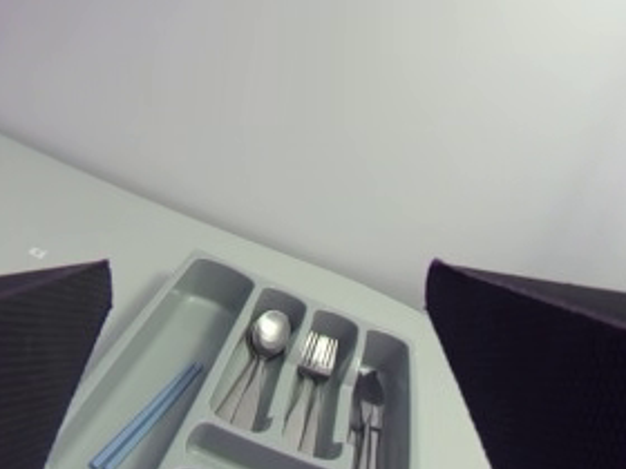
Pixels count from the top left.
Find the distance between the organizer at (217, 316) and the camera. Answer: 590 millimeters
Okay, the spot at (211, 273) versus the spot at (119, 90): which one's closer to the camera? Answer: The spot at (211, 273)
Find the depth of the spot at (106, 74). Answer: 719 millimeters
How far away from the viewer does the spot at (555, 88) sit? Answer: 730 millimeters
distance from camera to the spot at (77, 39)? Answer: 694 millimeters
From the camera, how far is the spot at (95, 92)? Answer: 731 millimeters
